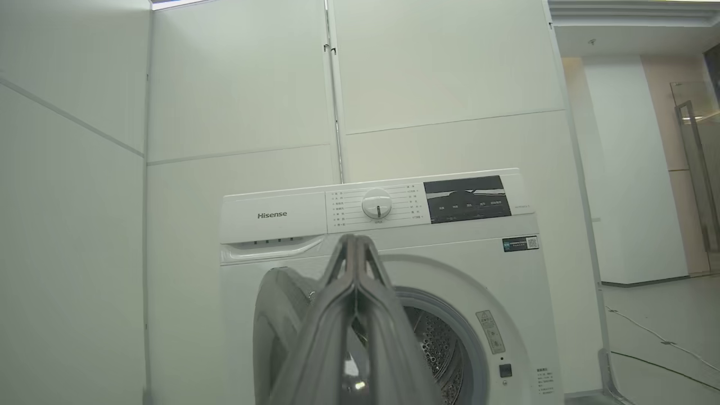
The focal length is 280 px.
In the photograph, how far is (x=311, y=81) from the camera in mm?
963

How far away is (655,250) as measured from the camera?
8.033ft

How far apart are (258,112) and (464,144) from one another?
718 millimetres

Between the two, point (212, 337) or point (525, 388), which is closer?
point (525, 388)

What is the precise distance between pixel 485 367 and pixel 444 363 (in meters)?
0.07

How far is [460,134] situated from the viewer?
93.6cm

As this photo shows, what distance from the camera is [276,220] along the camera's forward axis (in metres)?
0.47

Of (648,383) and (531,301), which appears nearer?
(531,301)

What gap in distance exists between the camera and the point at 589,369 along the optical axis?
0.95m

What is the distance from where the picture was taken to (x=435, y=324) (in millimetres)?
477

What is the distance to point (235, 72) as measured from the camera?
98.6cm

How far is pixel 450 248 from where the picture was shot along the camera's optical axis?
0.46 meters

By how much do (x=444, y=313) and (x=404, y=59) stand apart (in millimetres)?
817

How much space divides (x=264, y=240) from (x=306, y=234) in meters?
0.07

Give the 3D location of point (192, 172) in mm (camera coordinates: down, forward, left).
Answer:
(-89, 972, 586)

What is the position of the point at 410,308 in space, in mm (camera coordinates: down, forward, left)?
(190, 475, -90)

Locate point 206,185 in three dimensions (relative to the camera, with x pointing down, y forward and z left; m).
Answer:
(-0.043, 0.966, 0.530)

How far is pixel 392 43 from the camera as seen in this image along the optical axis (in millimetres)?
947

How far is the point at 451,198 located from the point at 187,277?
0.91 metres

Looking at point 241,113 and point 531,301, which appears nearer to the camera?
point 531,301

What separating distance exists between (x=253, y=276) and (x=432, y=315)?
1.001ft
